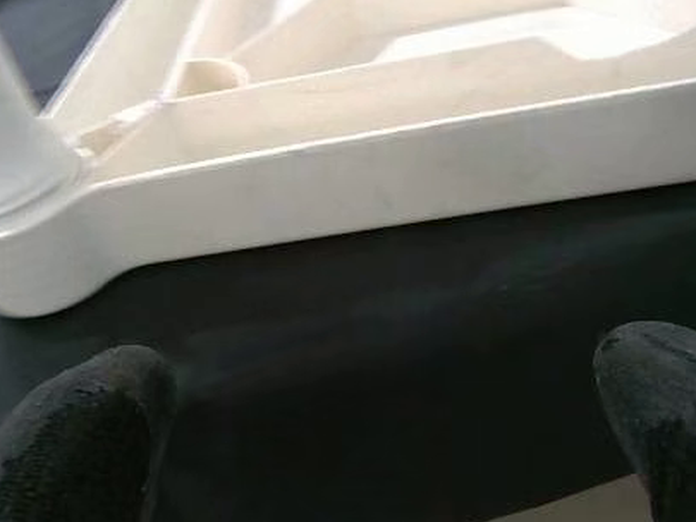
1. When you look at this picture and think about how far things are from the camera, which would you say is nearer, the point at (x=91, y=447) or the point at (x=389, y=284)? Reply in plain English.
Of the point at (x=389, y=284) and the point at (x=91, y=447), the one nearer the lens is the point at (x=91, y=447).
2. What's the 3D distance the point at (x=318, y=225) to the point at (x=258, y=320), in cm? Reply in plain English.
The straight-line distance between the point at (x=318, y=225) and the point at (x=258, y=320) is 4.0 cm.
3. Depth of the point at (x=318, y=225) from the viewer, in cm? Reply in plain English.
From the viewpoint of this photo, the point at (x=318, y=225) is 24.9 cm away.
